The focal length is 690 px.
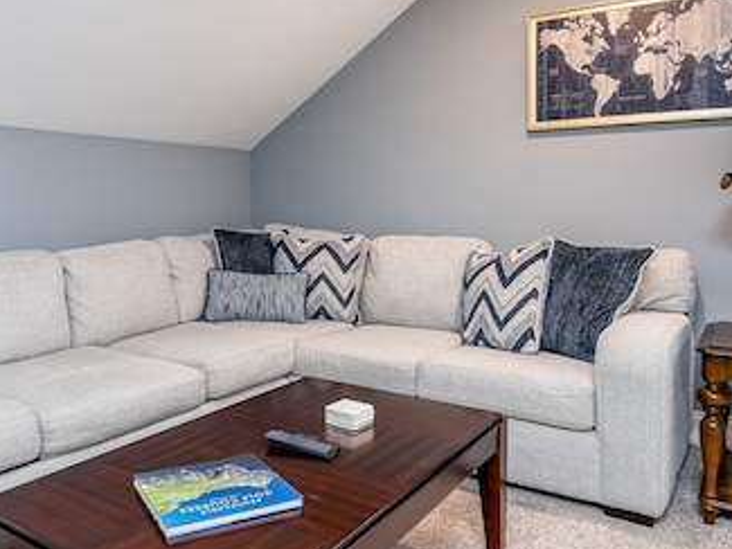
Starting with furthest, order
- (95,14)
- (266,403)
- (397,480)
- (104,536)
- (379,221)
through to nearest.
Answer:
(379,221), (95,14), (266,403), (397,480), (104,536)

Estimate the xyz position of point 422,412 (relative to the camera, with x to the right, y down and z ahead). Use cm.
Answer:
(15, 39, 204)

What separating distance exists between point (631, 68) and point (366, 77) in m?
1.33

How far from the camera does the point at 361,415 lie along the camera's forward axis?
1.89m

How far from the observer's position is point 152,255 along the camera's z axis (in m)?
3.07

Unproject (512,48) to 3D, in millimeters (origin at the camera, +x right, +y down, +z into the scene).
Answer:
(695, -1107, 3406)

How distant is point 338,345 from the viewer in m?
2.90

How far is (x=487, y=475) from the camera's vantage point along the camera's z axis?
2.06 m

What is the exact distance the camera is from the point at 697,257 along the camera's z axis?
312 centimetres

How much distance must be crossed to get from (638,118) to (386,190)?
126 centimetres

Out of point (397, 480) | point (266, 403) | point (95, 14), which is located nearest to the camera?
point (397, 480)

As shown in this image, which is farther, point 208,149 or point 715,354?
point 208,149

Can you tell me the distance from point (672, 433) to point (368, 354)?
1048 mm

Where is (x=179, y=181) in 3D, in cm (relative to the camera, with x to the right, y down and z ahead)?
(-105, -52, 371)

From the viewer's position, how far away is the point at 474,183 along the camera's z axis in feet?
11.7

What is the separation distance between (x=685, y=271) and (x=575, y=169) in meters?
0.71

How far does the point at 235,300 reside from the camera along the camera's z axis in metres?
3.27

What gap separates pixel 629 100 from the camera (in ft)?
10.4

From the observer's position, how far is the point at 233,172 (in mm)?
4128

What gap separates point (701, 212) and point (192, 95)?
2.34 metres

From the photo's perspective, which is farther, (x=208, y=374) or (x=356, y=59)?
(x=356, y=59)

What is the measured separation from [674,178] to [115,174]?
256 centimetres

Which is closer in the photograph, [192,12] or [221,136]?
[192,12]
